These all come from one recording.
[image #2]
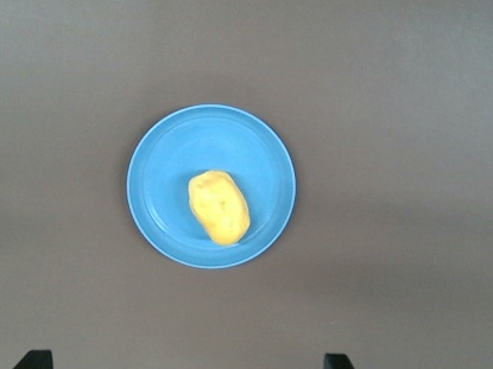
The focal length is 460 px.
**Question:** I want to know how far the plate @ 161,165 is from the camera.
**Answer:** Approximately 54.8 centimeters

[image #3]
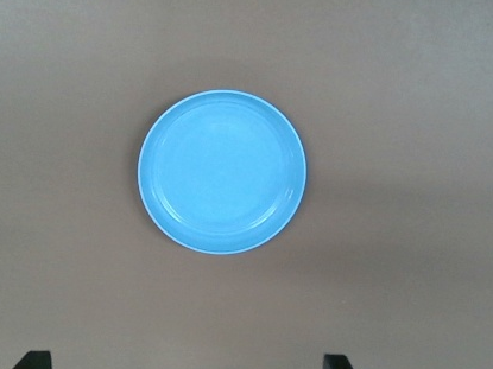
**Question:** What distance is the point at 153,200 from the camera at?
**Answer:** Approximately 54.8 centimeters

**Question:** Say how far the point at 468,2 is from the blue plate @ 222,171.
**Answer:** Approximately 34.5 centimeters

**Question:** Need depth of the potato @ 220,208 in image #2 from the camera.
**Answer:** Approximately 51.6 centimeters

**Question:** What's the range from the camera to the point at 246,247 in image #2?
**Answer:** Approximately 56.4 centimeters

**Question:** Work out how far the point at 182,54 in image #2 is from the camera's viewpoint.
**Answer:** Approximately 52.9 centimeters

